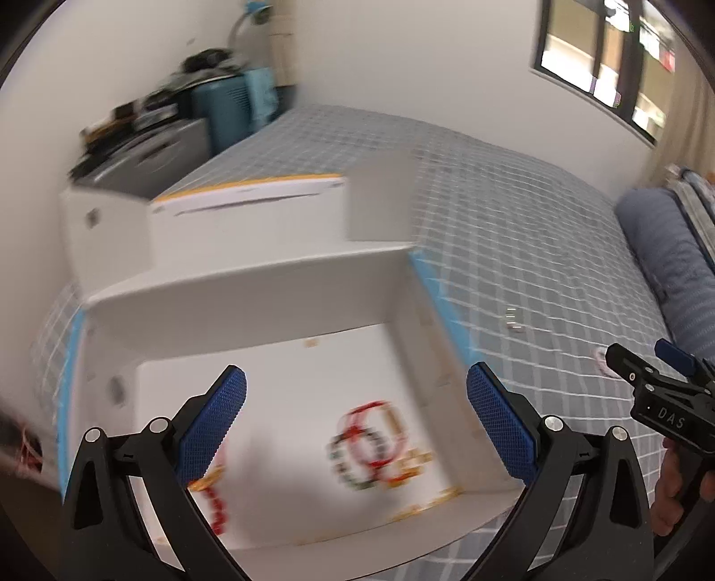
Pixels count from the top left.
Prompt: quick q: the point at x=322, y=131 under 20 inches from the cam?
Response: No

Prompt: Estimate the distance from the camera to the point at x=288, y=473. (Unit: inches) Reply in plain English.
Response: It's 8.4 inches away.

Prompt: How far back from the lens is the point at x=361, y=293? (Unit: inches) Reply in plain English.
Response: Roughly 11.0 inches from the viewpoint.

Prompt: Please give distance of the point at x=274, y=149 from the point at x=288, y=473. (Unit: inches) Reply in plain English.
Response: Roughly 33.0 inches in a straight line.

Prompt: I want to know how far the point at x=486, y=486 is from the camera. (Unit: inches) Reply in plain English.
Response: Maybe 6.6 inches.

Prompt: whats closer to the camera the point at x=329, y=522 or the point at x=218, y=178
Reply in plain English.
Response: The point at x=329, y=522 is the nearer one.

